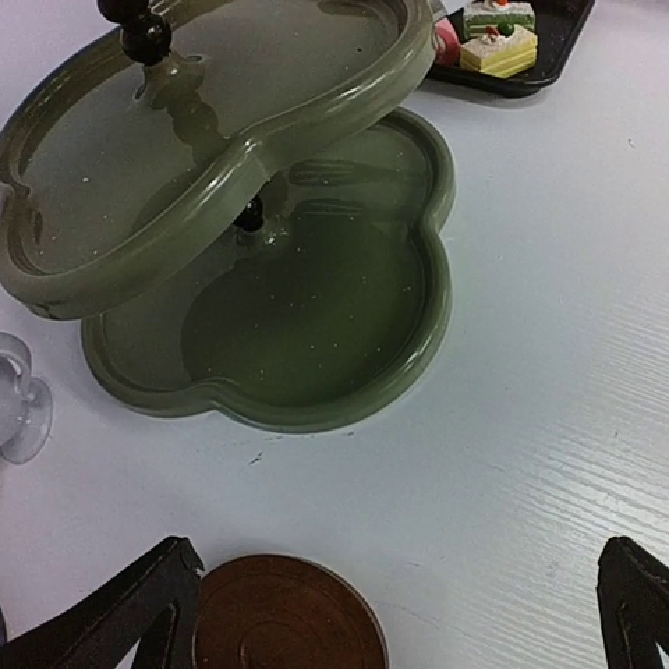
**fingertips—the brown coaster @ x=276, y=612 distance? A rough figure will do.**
6 in

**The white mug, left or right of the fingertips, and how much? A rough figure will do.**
left by 9 in

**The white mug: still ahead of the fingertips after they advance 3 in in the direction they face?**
yes

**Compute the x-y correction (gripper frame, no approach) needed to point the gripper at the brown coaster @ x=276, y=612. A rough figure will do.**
left by 2 in, then down by 5 in

